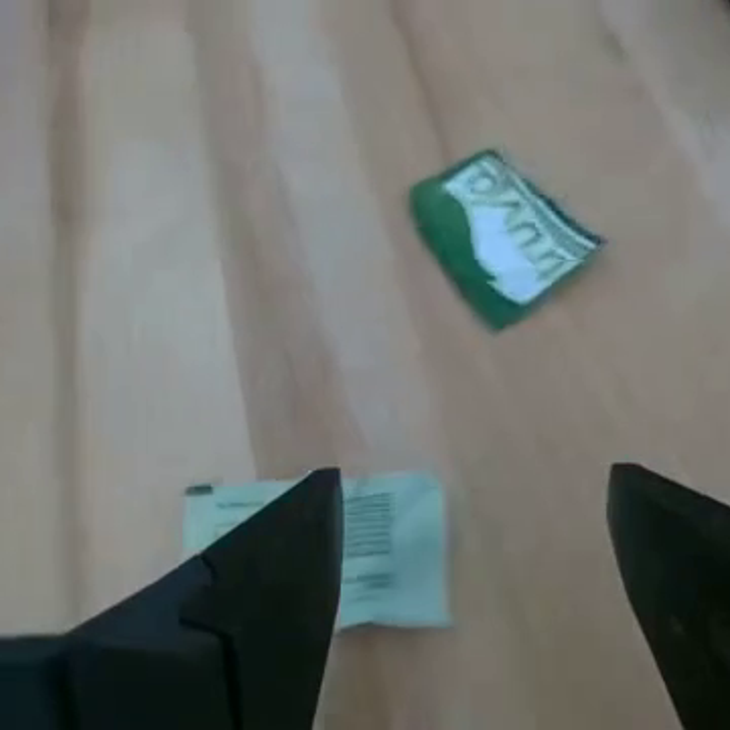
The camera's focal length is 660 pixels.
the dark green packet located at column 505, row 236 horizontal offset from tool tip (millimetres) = 16 right
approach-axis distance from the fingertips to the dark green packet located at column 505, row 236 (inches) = 3.5
